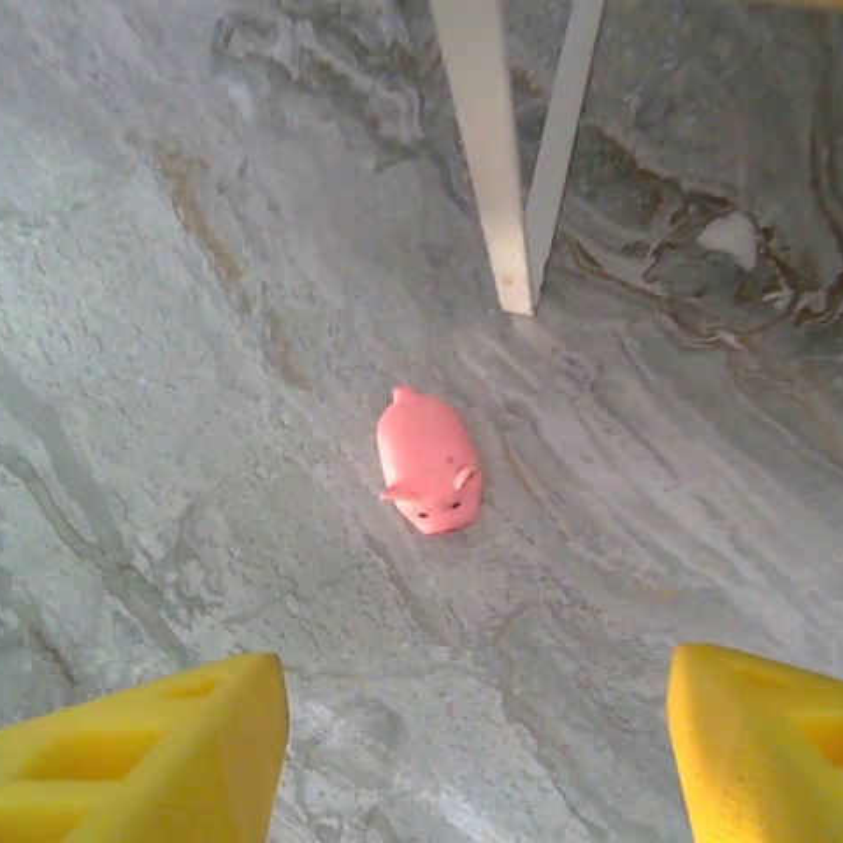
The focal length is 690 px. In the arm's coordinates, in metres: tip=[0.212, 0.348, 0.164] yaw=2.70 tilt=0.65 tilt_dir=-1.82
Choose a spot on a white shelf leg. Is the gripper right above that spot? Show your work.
White shelf leg: at (494, 158)
Going straight down, the gripper lands at: (538, 608)
Error right in the image ≈ 0.001 m
Error up in the image ≈ 0.101 m
Image right, in the arm's axes = (cos(yaw), sin(yaw)) = (cos(2.70), sin(2.70)) = (-0.904, 0.427)
Image up, in the arm's axes = (-sin(yaw), cos(yaw)) = (-0.427, -0.904)
Move = error right × image right + error up × image up = 0.001 × (-0.904, 0.427) + 0.101 × (-0.427, -0.904) = (-0.044, -0.091) m
New position = tip + move = (0.212, 0.348) + (-0.044, -0.091) = (0.168, 0.257) m
Distance to move = √((-0.044)² + (-0.091)²) = 0.101 m
Lined up (within 0.02 m)? 0.101 ≥ 0.02, so no
